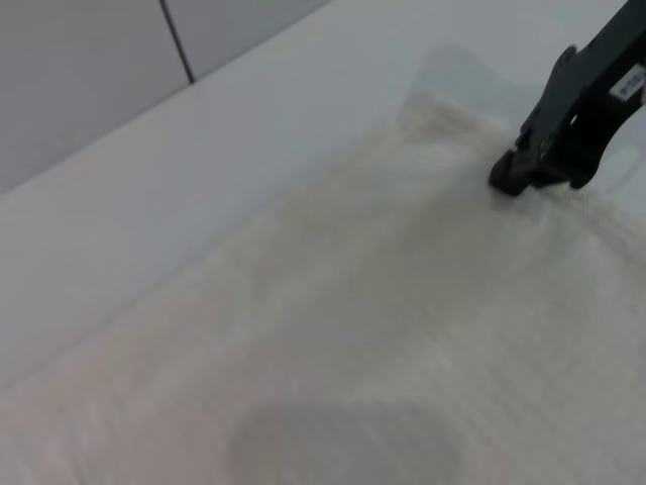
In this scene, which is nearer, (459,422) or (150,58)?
(459,422)

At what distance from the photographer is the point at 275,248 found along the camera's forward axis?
0.341 m

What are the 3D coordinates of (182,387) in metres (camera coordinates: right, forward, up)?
(-0.065, 0.301, -0.069)

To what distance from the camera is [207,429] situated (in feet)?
0.940

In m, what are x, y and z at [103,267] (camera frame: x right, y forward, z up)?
(-0.120, 0.350, -0.013)

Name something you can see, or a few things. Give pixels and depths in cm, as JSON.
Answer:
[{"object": "towel", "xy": [353, 334], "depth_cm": 30.3}]

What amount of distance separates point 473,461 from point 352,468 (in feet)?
0.168

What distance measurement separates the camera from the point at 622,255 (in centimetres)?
30.8

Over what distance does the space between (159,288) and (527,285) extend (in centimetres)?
19.2

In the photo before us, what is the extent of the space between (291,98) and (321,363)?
19.3cm

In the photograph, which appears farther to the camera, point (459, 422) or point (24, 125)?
point (24, 125)

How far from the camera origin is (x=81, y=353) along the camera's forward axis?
319mm

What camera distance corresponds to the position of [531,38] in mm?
407

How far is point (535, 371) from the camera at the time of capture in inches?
11.03

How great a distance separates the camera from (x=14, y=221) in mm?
381

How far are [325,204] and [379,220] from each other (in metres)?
0.033

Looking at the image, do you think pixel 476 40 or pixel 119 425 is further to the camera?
pixel 476 40

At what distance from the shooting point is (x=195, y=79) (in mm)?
433
